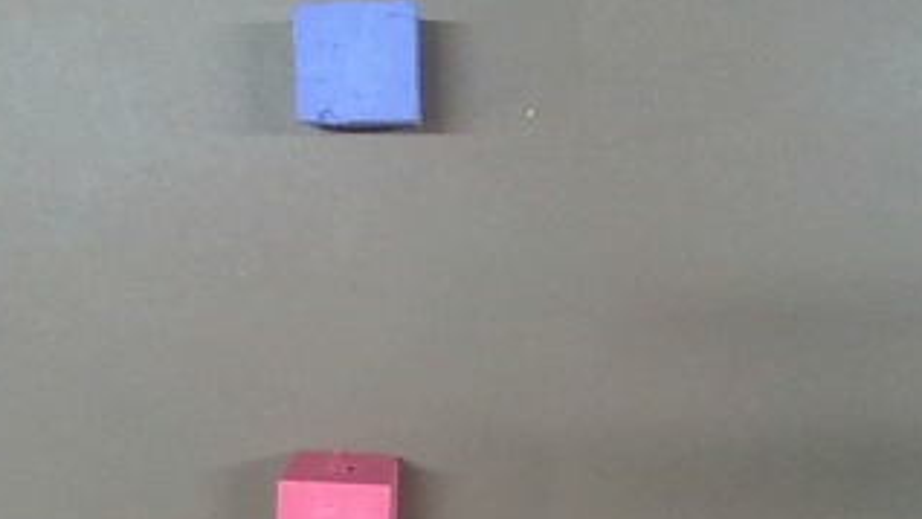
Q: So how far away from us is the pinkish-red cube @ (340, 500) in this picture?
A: Around 589 millimeters
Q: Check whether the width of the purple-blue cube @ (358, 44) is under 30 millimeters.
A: No
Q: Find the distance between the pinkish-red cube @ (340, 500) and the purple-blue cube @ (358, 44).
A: Around 233 millimeters
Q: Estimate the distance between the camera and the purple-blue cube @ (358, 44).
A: Around 559 millimeters
